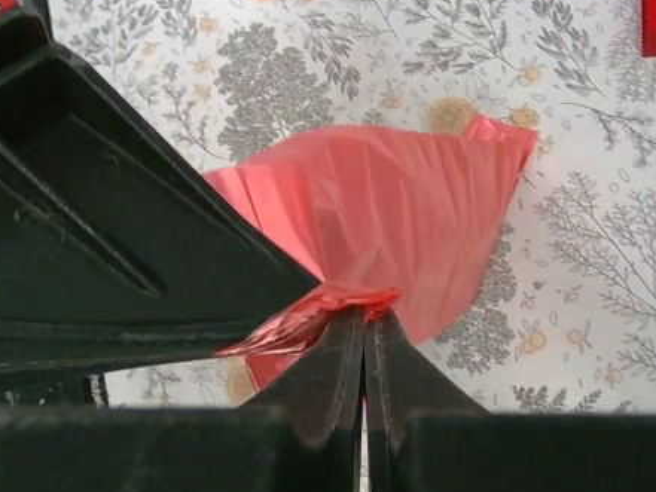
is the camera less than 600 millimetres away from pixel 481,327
yep
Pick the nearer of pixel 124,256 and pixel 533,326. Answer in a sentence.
That would be pixel 124,256.
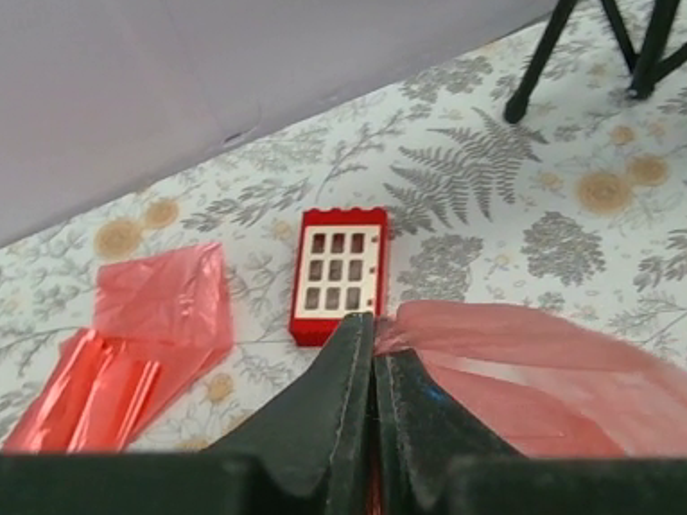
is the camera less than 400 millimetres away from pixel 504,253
nope
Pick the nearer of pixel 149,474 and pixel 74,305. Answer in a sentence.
That would be pixel 149,474.
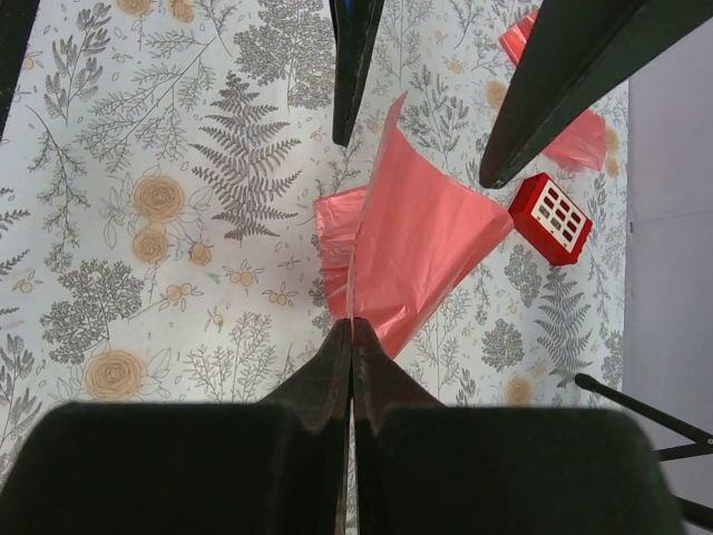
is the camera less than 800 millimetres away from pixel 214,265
yep
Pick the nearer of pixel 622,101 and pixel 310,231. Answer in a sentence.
That would be pixel 310,231.
